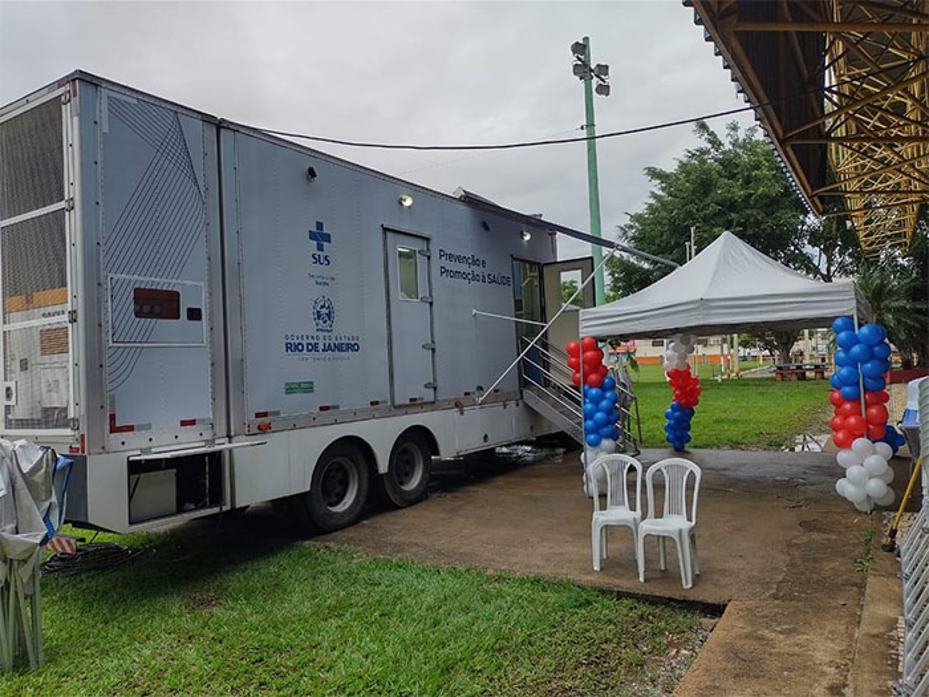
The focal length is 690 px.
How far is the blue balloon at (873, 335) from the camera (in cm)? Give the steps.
Opposite edges: (857, 335), (885, 335)
True size ≈ 25.8 cm
Size in pixels = 885 − 857 = 28 px
Distance from the camera = focal length × true size ÷ size in pixels = 690 × 25.8 ÷ 28 = 635.8 cm
